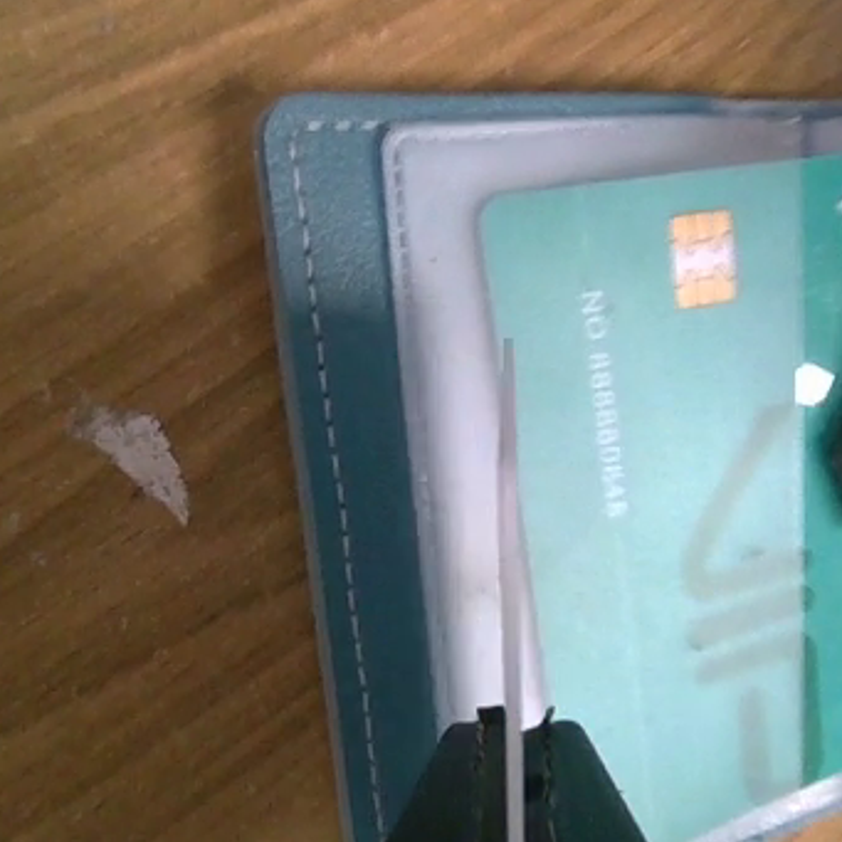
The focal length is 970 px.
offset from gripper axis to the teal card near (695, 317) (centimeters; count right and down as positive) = 2.1, -3.4
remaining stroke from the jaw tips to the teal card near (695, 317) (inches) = 1.6
